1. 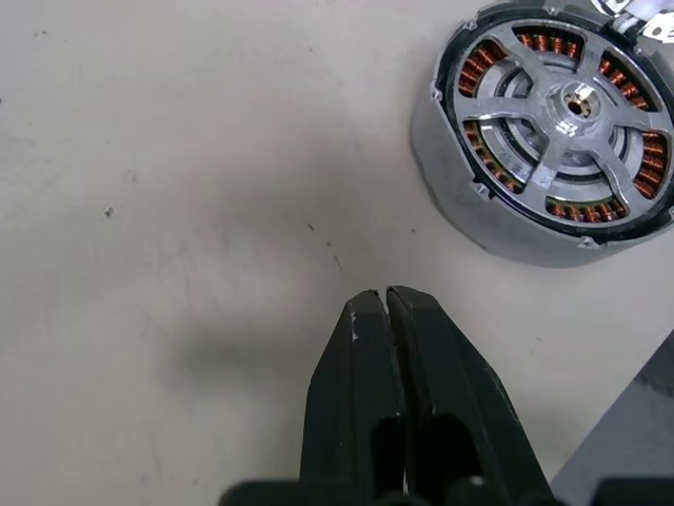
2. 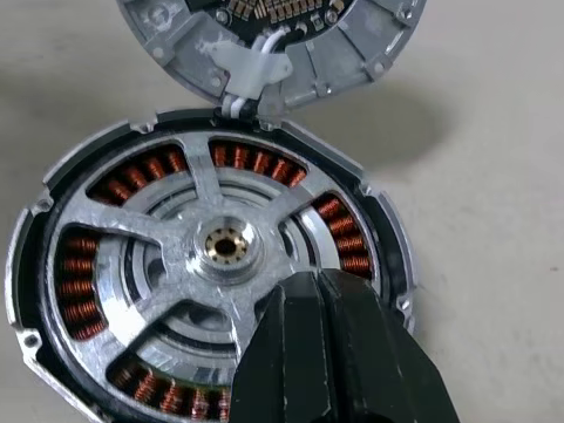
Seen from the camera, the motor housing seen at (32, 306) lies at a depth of 3.9 inches.
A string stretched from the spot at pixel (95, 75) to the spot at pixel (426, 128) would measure 4.8 inches.
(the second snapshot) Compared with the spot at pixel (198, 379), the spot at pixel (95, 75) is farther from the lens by 2.8 inches.
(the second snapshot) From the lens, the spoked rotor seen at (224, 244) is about 4.4 inches away.
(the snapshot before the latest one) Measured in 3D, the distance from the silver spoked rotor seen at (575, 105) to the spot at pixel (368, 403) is 4.6 inches.
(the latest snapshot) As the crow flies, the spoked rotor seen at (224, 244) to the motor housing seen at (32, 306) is 1.8 inches.
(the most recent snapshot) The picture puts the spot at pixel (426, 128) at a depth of 7.0 inches.
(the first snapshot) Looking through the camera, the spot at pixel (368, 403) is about 2.5 inches away.
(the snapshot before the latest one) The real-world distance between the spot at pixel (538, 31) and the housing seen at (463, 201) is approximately 2.7 inches.
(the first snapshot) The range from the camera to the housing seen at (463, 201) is 4.9 inches.
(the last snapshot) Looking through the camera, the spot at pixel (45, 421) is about 4.2 inches away.
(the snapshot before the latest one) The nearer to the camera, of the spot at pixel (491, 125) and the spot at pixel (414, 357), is the spot at pixel (414, 357).
